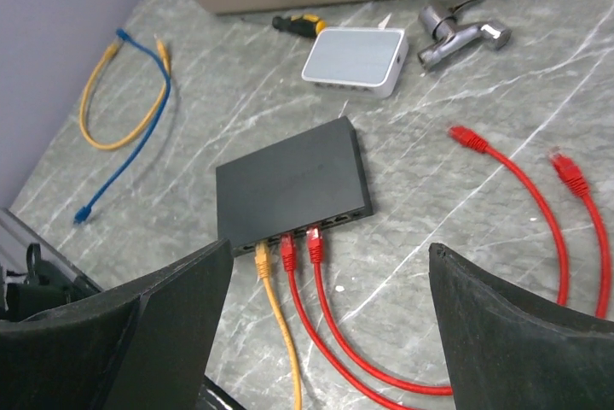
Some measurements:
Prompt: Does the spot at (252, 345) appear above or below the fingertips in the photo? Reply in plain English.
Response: In the photo, the spot at (252, 345) is below the fingertips.

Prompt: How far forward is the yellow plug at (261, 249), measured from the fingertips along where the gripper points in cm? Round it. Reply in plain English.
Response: 12 centimeters ahead.

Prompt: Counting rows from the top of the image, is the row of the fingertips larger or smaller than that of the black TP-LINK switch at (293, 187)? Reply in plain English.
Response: The row number is larger for the fingertips.

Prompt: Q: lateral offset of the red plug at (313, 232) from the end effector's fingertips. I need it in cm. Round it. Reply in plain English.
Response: My estimate is 2 centimeters left.

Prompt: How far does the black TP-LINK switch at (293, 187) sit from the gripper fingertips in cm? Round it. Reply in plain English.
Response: About 22 centimeters.

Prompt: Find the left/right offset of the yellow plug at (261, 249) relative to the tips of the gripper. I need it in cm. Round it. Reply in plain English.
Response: Should be 7 centimeters left.

